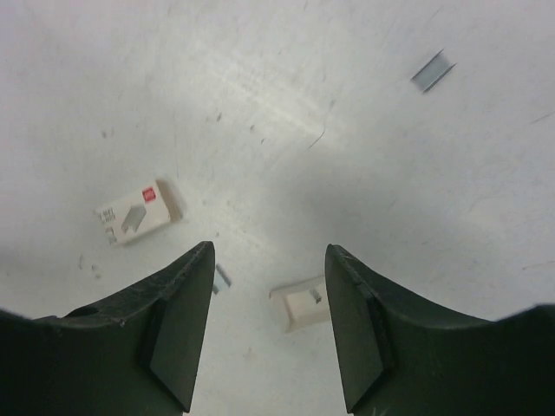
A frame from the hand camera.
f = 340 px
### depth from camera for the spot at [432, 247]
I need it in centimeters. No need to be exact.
24 centimeters

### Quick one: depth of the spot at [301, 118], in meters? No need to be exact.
0.23 meters

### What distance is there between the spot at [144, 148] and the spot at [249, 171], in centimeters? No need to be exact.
8 centimeters

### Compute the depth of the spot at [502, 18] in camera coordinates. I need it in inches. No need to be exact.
8 inches

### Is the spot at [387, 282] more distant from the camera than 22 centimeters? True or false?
false

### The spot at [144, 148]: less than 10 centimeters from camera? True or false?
false

